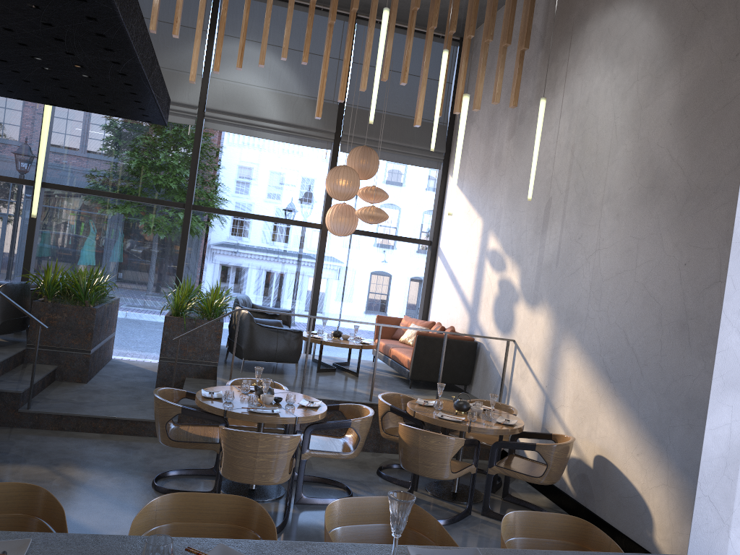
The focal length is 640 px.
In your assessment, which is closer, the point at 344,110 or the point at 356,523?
the point at 356,523

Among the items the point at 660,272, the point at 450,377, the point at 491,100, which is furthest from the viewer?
the point at 491,100

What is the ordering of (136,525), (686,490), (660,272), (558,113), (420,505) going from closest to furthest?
(136,525)
(686,490)
(660,272)
(420,505)
(558,113)

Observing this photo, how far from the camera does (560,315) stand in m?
6.47

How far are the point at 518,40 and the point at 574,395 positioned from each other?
170 inches

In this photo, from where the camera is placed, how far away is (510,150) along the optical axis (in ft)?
26.7

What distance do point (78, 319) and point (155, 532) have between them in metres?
5.89

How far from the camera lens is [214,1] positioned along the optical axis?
9466mm

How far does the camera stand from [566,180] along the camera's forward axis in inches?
263

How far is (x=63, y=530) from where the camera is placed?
213 cm

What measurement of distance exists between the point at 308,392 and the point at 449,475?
7.65 ft

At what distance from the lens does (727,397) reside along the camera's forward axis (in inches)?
176

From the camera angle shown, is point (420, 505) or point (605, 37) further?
point (605, 37)

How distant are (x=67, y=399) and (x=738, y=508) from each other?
6.21 m

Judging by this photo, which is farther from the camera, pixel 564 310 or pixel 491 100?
pixel 491 100

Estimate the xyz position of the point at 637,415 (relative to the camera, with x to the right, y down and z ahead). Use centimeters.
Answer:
(214, 110, 513)

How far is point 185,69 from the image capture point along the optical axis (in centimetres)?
942

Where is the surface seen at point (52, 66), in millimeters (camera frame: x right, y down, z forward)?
(-703, -466, 1418)

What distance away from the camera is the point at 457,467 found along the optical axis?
534cm

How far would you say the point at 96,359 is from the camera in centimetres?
802

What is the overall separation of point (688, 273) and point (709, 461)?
135 centimetres

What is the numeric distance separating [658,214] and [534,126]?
273 cm

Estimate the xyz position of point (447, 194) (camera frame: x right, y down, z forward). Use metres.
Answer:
(1.24, -1.33, 10.26)
